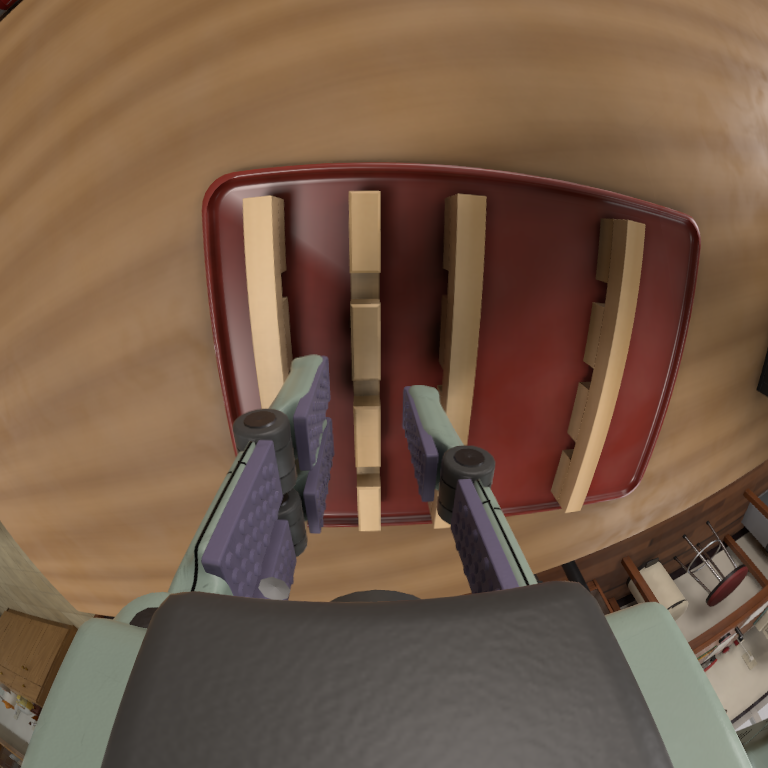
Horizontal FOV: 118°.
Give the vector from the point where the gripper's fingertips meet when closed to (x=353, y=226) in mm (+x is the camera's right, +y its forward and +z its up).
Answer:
(-6, 2, 77)

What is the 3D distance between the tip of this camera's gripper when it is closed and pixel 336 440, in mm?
71

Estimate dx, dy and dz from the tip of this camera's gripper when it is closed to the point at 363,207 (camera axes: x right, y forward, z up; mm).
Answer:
(-2, -1, 84)

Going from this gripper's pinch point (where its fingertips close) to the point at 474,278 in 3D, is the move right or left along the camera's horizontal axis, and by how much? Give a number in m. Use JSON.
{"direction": "right", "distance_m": 0.043}

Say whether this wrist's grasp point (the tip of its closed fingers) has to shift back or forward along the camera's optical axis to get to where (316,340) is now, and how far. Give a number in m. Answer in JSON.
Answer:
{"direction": "forward", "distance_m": 0.044}

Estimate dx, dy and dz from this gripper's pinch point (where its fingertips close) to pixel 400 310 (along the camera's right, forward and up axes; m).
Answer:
(0.014, 0.041, 0.051)

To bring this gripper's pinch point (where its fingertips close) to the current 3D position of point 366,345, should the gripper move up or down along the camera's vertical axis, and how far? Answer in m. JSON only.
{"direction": "up", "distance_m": 0.032}

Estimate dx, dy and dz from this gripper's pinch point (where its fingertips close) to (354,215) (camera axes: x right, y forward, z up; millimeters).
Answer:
(-5, 0, 81)

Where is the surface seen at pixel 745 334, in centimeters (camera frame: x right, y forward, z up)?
(28.3, 19.2, 3.9)

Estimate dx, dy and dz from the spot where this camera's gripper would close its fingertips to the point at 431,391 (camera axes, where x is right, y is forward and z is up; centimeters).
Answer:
(2.4, 0.7, 1.4)

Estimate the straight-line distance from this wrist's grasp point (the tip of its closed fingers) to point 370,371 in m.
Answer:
0.034

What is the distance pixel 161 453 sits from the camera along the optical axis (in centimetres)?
20.2

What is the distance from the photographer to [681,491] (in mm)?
250

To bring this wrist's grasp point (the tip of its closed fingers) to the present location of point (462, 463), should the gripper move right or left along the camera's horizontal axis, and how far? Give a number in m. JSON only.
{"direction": "right", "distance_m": 0.027}

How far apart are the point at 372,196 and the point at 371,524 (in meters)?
0.162

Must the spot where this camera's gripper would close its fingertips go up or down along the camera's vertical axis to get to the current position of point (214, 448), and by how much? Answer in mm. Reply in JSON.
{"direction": "down", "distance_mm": 22}

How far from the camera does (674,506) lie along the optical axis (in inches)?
10.11

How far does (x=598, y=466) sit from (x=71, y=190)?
1.207ft

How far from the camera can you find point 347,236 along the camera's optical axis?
0.157 m
